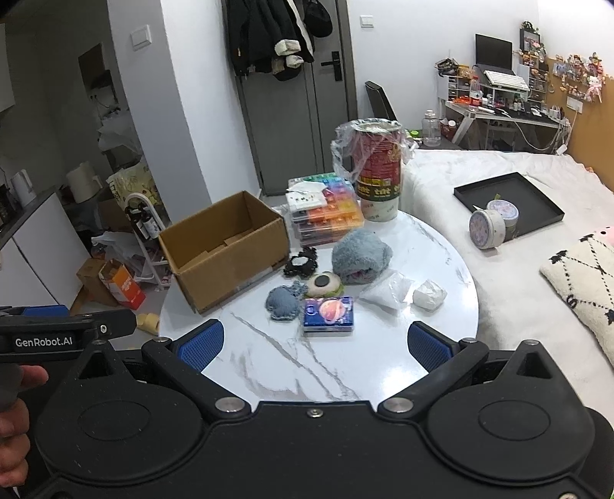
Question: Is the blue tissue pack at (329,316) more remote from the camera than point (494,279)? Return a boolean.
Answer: False

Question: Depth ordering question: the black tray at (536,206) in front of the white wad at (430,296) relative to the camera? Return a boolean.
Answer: False

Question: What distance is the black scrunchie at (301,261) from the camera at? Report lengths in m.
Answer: 0.507 m

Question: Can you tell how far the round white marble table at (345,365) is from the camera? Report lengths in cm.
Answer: 36.2 cm

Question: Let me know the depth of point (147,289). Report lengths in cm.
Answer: 153.1 cm

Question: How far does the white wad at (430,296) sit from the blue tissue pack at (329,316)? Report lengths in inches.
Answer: 6.0 in

